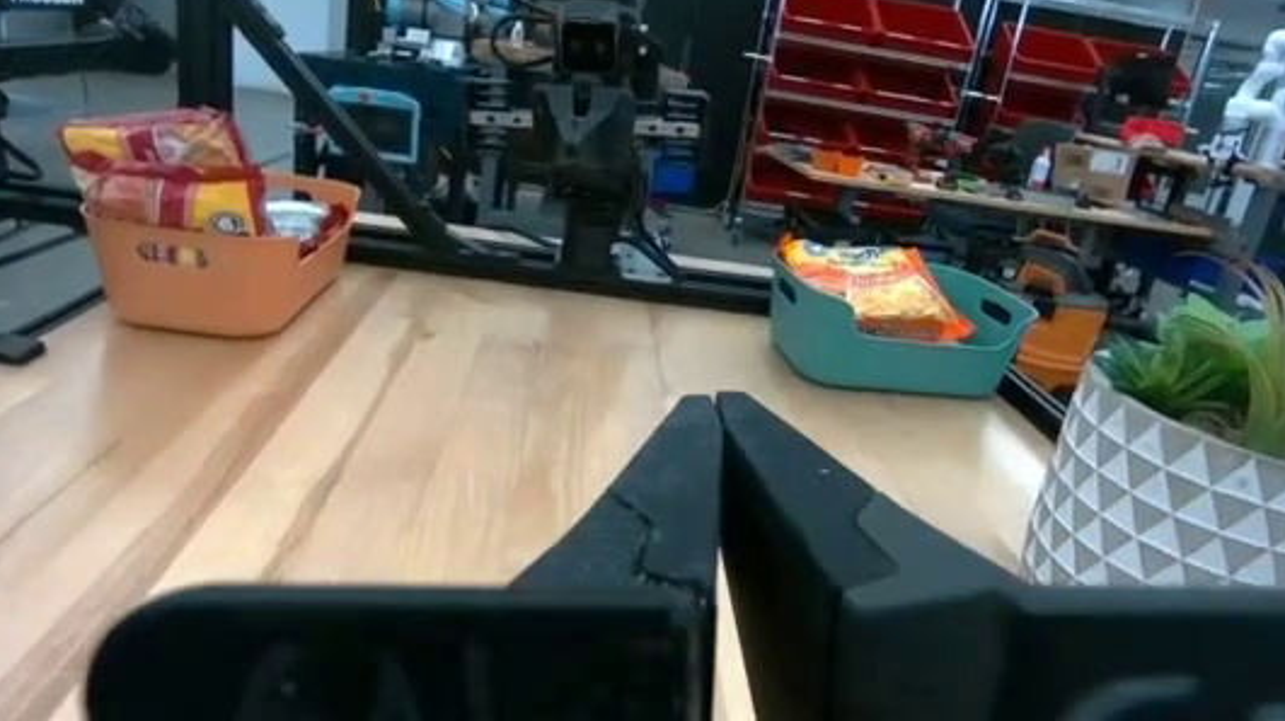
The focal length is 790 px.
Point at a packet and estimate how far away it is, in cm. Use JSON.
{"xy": [170, 197], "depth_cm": 48.3}
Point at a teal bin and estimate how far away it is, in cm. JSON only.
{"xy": [848, 359], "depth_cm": 60.5}
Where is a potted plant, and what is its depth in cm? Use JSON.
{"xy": [1223, 482], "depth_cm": 30.8}
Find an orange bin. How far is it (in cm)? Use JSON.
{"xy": [202, 284], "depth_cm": 51.7}
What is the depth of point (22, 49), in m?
0.67
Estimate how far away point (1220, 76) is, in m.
4.60
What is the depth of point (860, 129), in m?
4.23
